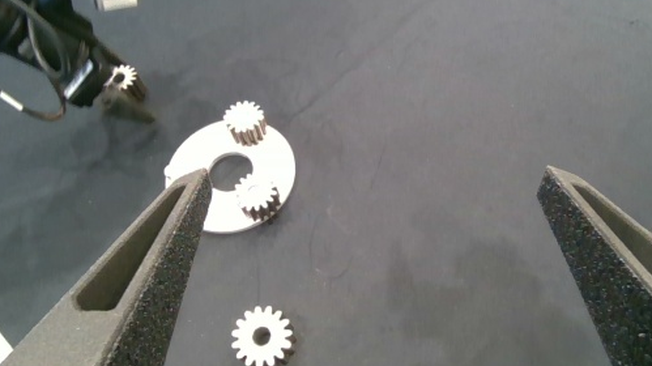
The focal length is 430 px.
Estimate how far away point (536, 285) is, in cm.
38.8
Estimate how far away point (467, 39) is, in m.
0.54
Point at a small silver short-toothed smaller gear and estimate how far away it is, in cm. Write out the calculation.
Pixel: (244, 119)
Opposite edges: (236, 103), (258, 142)
Span in pixels = √((258 - 236)² + (142 - 103)²) = 45 px
Real span ≈ 4.8 cm
Depth = focal length · real span / span in pixels = 430 · 4.8 / 45 = 45.9 cm
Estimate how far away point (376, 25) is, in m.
0.56
